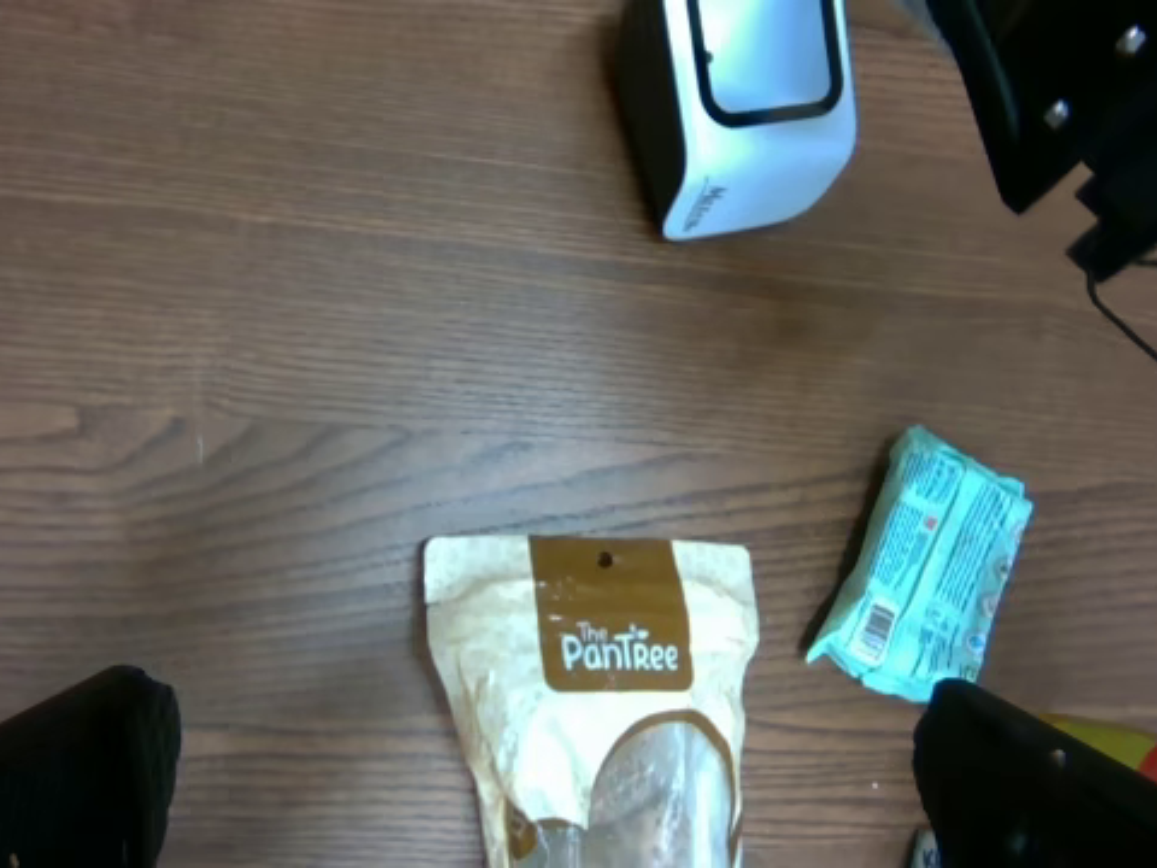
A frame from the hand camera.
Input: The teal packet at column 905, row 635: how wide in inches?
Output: 2.8 in.
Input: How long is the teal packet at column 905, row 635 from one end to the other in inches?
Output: 4.6 in.
